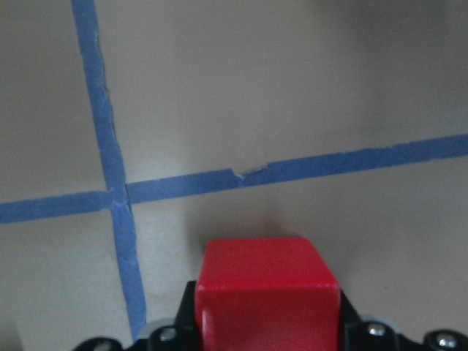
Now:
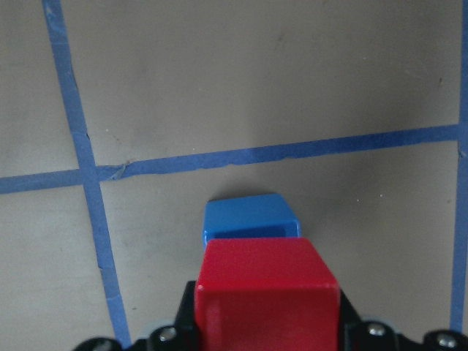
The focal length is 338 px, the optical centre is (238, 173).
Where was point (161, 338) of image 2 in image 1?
on the gripper
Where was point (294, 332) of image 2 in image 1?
on the gripper
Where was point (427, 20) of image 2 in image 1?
out of view
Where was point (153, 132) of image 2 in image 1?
out of view
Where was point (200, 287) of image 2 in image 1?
moved
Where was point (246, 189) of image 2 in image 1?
out of view
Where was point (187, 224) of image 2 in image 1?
out of view
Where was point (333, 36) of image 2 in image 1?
out of view
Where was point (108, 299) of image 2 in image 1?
out of view
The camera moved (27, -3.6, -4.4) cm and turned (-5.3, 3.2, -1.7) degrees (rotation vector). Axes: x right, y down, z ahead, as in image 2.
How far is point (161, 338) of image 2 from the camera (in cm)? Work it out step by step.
Match in image 1: it moves with the camera, so can't triangulate
Depth ~ 10.5 cm
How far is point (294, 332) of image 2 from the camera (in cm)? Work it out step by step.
Match in image 1: it moves with the camera, so can't triangulate
Depth ~ 12.1 cm
